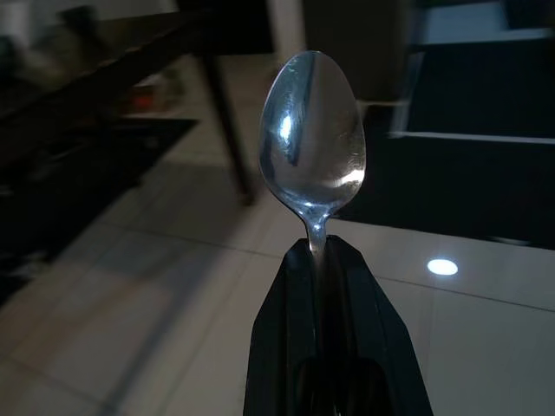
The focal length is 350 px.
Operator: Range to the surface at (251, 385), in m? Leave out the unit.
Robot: 0.068
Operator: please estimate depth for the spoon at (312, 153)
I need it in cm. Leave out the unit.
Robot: 12.0
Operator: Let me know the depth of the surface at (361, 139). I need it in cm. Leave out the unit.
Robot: 12.9
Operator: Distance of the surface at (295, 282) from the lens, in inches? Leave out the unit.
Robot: 3.2
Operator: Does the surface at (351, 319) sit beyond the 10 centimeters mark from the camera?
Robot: Nope
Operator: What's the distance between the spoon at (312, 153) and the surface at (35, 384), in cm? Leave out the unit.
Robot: 111.7
